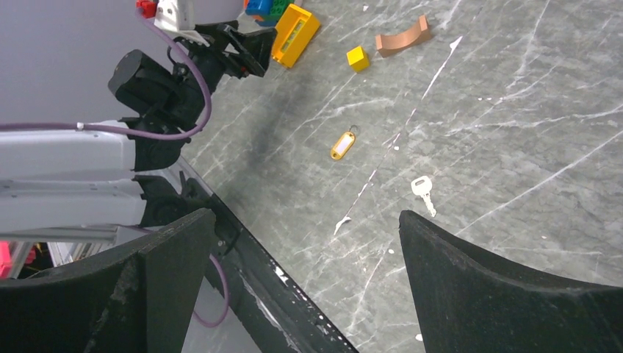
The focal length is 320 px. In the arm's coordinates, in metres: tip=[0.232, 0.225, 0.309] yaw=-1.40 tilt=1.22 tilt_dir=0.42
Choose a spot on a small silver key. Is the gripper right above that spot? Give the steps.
Small silver key: pixel (422, 190)
Spot straight below the gripper: (448, 246)
Error right in the image ~ -0.026 m
Error up in the image ~ 0.073 m
Image right, in the arm's axes = (cos(yaw), sin(yaw)) = (cos(-1.40), sin(-1.40)) = (0.170, -0.985)
Image up, in the arm's axes = (-sin(yaw), cos(yaw)) = (0.985, 0.170)
Move = error right * image right + error up * image up = -0.026 * (0.170, -0.985) + 0.073 * (0.985, 0.170) = (0.067, 0.038) m
Target = tip + move = (0.232, 0.225) + (0.067, 0.038) = (0.299, 0.263) m
Distance to move = sqrt(0.067**2 + 0.038**2) = 0.077 m
Lined up (within 0.02 m)? 0.077 >= 0.02, so no
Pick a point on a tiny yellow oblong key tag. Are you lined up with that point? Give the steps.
Tiny yellow oblong key tag: pixel (342, 145)
Spot straight below the gripper: (448, 246)
Error right in the image ~ -0.140 m
Error up in the image ~ 0.159 m
Image right, in the arm's axes = (cos(yaw), sin(yaw)) = (cos(-1.40), sin(-1.40)) = (0.170, -0.985)
Image up, in the arm's axes = (-sin(yaw), cos(yaw)) = (0.985, 0.170)
Move = error right * image right + error up * image up = -0.140 * (0.170, -0.985) + 0.159 * (0.985, 0.170) = (0.133, 0.165) m
Target = tip + move = (0.232, 0.225) + (0.133, 0.165) = (0.365, 0.390) m
Distance to move = sqrt(0.133**2 + 0.165**2) = 0.212 m
Lined up (within 0.02 m)? 0.212 >= 0.02, so no
